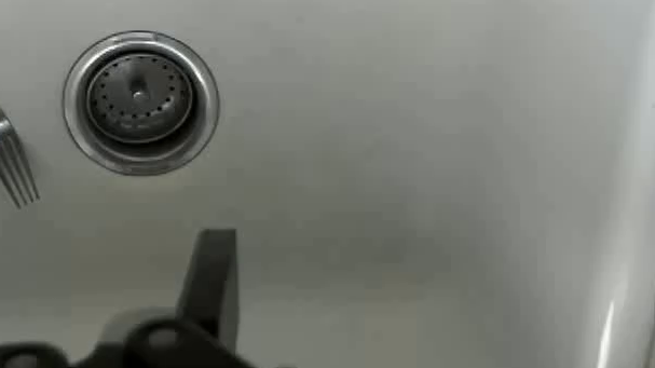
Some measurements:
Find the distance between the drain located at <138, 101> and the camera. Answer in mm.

Roughly 595 mm.

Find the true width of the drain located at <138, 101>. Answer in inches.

4.5 in

